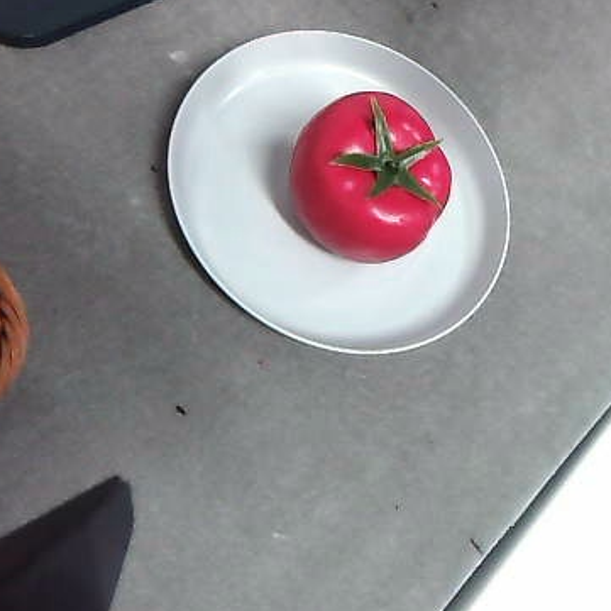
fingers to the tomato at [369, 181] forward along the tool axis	0.259 metres
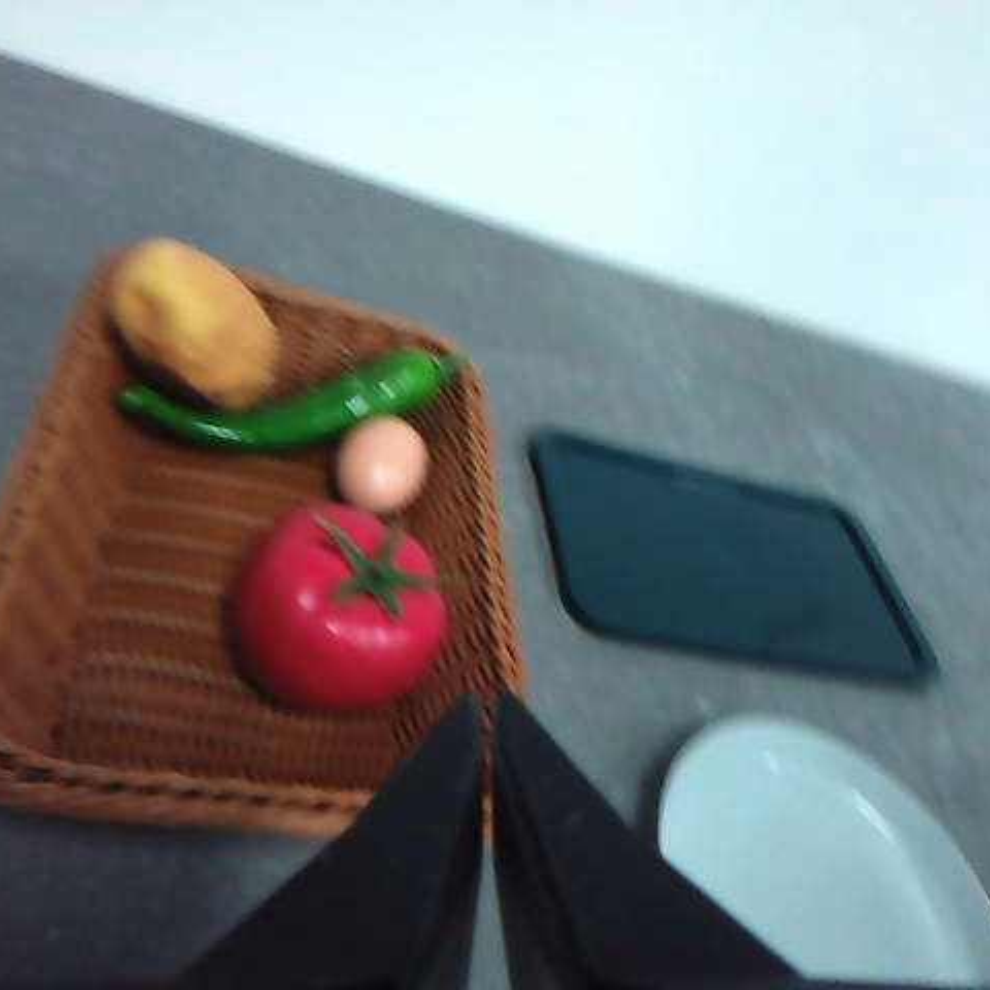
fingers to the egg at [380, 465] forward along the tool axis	0.315 metres
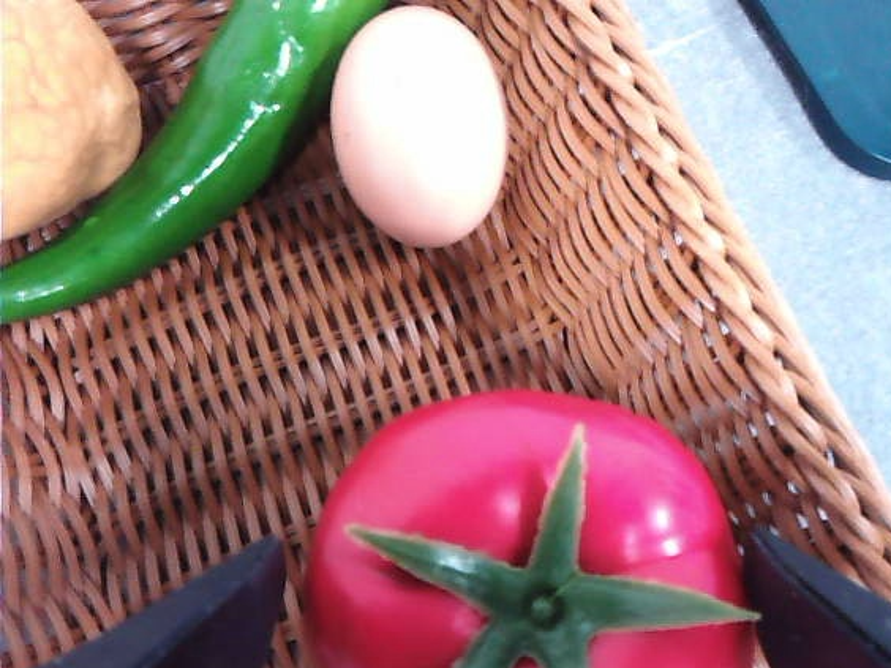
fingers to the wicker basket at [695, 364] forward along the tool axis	0.040 metres
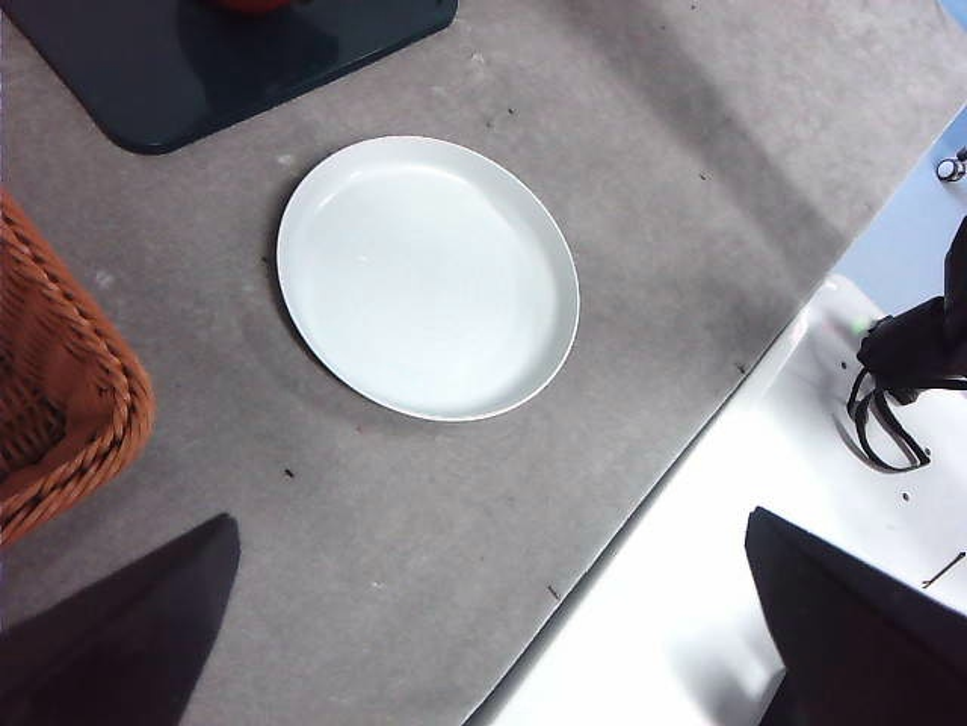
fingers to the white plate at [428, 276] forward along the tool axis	0.311 metres
